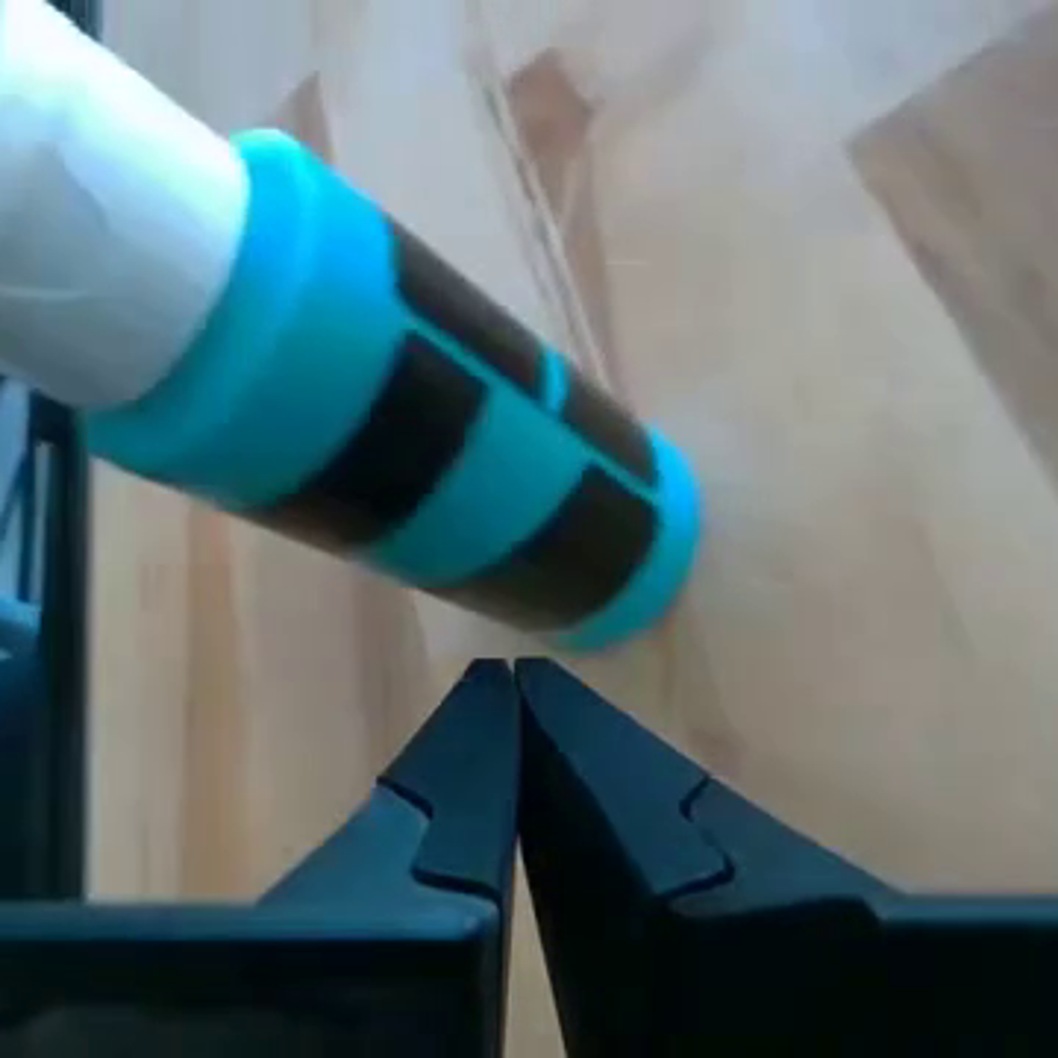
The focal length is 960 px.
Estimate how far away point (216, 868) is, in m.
0.172
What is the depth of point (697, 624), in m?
0.126
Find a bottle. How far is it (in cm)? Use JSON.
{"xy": [145, 263], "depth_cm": 7.2}
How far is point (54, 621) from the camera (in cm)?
23.2
